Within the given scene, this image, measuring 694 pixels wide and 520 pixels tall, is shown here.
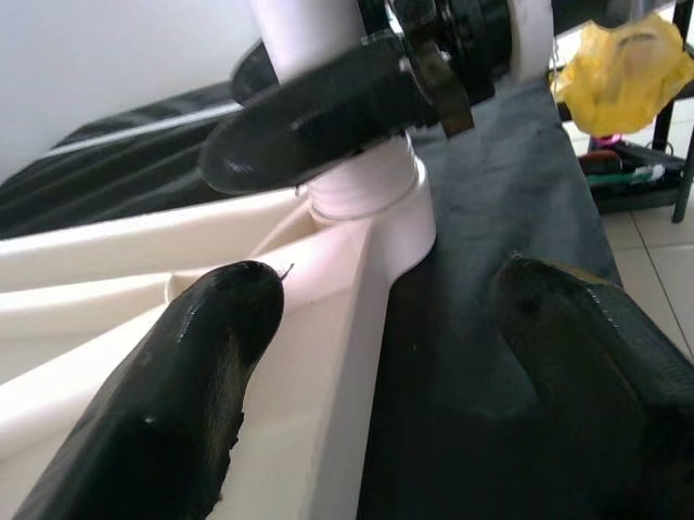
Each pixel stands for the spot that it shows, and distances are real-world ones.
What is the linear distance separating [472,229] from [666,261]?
860 mm

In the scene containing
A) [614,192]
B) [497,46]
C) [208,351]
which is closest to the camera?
[208,351]

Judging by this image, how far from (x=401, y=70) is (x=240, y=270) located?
0.07 meters

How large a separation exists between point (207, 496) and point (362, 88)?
102 millimetres

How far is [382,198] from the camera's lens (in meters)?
0.20

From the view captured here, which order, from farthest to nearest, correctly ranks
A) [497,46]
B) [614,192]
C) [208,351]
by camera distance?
[614,192], [497,46], [208,351]

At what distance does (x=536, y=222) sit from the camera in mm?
220

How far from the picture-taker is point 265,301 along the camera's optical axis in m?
0.09

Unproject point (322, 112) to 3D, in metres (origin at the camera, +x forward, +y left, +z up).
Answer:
(0.122, 0.007, 0.040)

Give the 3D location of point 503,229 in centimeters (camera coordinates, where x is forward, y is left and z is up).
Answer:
(22.4, -7.9, 1.4)

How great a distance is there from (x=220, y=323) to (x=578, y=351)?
5.8 centimetres

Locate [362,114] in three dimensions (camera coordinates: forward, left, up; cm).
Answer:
(12.3, -0.4, 4.0)

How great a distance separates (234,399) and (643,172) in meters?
1.04

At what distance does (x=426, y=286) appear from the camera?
0.687 ft

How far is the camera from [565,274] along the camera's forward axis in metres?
0.08

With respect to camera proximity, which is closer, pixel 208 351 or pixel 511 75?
pixel 208 351

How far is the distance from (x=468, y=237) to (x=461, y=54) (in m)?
0.12

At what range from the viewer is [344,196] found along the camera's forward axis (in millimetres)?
194

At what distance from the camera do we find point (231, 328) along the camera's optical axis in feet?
0.24

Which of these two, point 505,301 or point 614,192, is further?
point 614,192

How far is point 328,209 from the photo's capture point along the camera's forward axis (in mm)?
202

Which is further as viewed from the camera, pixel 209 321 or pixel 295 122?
pixel 295 122

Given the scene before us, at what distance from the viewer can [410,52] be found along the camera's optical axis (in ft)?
0.39
